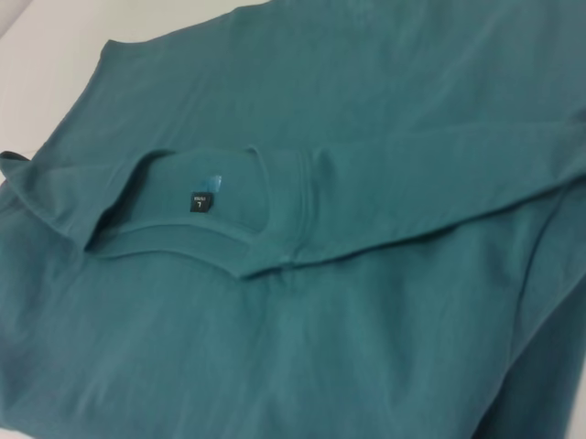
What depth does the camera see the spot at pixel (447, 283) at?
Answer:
0.248 m
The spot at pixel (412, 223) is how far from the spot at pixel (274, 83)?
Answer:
0.198 m
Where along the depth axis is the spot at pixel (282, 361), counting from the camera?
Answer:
0.264 m
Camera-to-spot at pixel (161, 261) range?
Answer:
0.357 m
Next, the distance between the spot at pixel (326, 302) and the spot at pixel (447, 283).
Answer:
0.059 m
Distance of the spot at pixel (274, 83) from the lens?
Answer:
0.427 m
